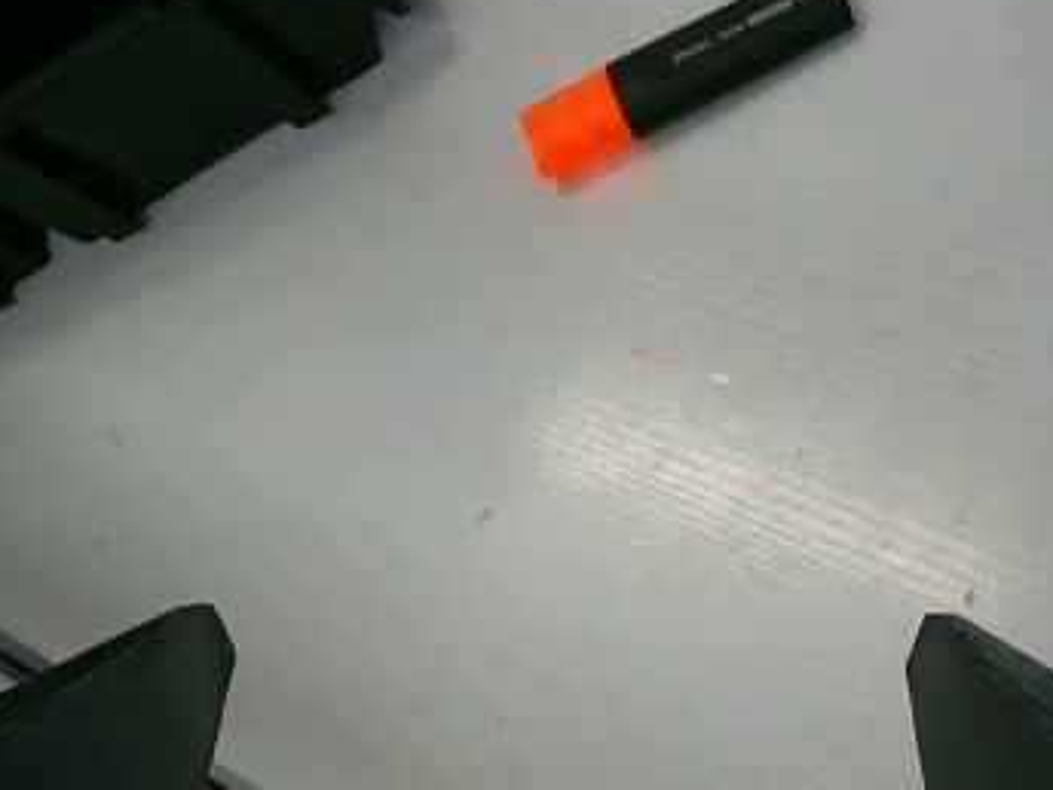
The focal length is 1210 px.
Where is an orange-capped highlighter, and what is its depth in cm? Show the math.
Pixel: (720, 53)
Edge pixels: (668, 35), (705, 105)
Span in the image = √((705 - 668)² + (105 - 35)²) = 79 px
Physical span ≈ 2.4 cm
Depth = focal length · physical span / span in the image = 1210 · 2.4 / 79 = 36.8 cm
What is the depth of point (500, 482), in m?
0.369
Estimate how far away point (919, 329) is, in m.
0.325
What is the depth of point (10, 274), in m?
0.475
